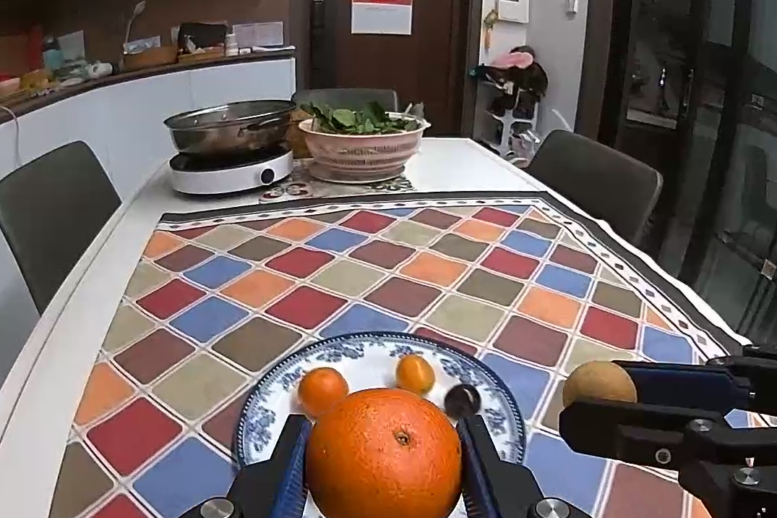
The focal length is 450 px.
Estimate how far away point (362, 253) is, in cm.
58.7
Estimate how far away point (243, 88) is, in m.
1.68
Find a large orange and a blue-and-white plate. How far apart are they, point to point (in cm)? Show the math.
Large orange: pixel (382, 460), depth: about 9.2 cm
Blue-and-white plate: pixel (366, 359), depth: about 39.9 cm
Offset across the image: about 1.8 cm
Depth offset = 39.9 - 9.2 = 30.7 cm
Distance = sqrt(offset across the image^2 + depth offset^2) = sqrt(1.8^2 + 30.7^2) = 30.8 cm
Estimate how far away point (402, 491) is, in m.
0.09
